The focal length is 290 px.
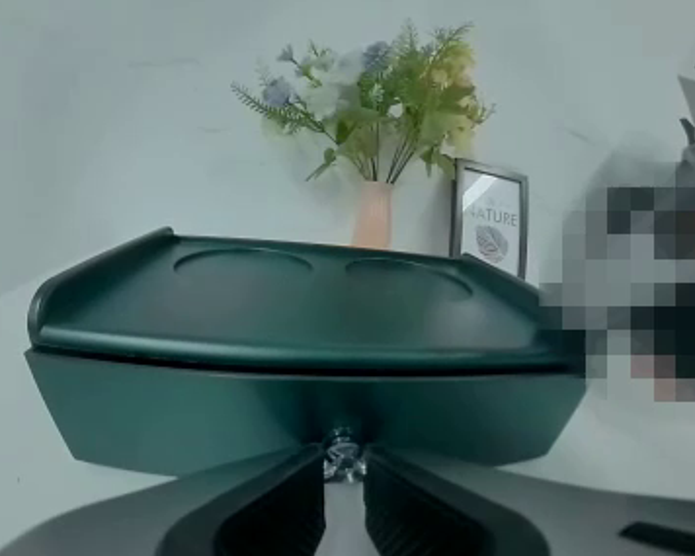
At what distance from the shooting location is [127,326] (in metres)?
0.10

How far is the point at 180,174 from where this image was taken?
420 mm

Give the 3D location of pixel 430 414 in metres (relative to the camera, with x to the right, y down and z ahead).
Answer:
(0.036, 0.058, 0.115)

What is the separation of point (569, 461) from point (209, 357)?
0.20 meters

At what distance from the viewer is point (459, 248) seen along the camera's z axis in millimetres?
463

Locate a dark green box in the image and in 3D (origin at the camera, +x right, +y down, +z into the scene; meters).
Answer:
(289,307), at (-0.026, 0.013, 0.130)

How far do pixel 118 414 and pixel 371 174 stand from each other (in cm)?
37.8

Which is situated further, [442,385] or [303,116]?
[303,116]

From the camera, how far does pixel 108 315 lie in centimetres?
10.4

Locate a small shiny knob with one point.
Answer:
(340, 457)

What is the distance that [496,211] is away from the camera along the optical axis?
478 mm

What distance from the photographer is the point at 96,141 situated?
1.237 ft

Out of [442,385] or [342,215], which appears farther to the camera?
[342,215]

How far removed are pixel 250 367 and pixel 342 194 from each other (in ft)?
1.32

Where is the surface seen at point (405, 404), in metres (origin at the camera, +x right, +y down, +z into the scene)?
(0.024, 0.051, 0.111)

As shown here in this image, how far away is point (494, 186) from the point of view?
47.9cm

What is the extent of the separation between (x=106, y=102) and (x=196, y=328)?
0.52 metres

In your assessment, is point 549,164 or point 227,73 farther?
point 549,164

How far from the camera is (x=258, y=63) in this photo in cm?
38.5
